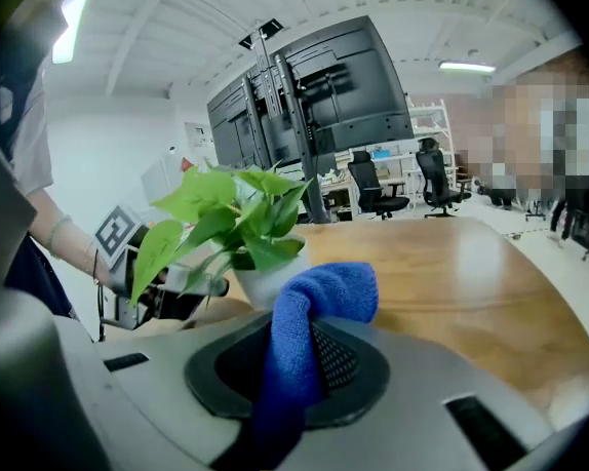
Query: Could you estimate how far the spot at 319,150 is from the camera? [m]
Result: about 0.660 meters
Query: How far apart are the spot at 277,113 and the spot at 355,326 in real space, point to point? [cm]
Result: about 81.3 centimeters
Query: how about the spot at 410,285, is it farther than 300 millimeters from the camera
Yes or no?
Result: no
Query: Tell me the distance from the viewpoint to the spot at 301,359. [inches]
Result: about 2.9 inches
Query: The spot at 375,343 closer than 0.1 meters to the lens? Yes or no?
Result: yes
